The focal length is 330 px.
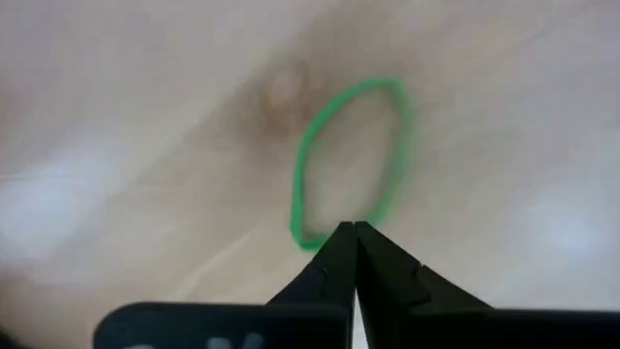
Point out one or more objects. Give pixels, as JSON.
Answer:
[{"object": "single green rubber band", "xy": [297, 182]}]

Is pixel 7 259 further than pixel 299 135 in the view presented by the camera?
Yes

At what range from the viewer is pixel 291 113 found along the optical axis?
118mm

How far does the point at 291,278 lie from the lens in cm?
14.7

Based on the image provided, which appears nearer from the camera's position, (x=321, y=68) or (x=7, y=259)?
(x=321, y=68)

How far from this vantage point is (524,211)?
0.411 feet

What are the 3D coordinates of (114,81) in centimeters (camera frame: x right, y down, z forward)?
(-7.1, -3.4, 11.8)

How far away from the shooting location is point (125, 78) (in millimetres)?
118

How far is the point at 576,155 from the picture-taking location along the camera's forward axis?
116 millimetres

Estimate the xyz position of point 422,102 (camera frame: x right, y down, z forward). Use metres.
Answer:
(0.039, -0.025, 0.113)

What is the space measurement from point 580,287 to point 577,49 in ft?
0.331

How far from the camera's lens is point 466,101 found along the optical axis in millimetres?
111

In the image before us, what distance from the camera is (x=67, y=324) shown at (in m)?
0.170

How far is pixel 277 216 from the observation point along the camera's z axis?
134mm

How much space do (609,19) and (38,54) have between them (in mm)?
190

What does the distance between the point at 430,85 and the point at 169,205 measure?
0.112 m

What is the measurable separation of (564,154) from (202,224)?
0.143m

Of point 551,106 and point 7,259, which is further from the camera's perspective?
point 7,259
